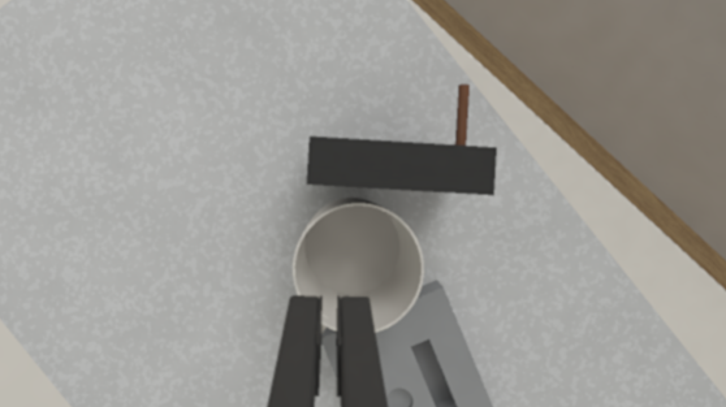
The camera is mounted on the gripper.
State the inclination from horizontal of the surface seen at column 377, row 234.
approx. 0 degrees

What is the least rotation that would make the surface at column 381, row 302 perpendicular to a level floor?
approx. 1 degree

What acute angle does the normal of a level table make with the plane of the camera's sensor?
approx. 84 degrees

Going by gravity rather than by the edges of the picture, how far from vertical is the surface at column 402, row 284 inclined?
approx. 1 degree

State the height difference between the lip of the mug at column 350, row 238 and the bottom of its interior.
approx. 6.7 centimeters

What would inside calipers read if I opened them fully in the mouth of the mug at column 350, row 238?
approx. 7.0 centimeters

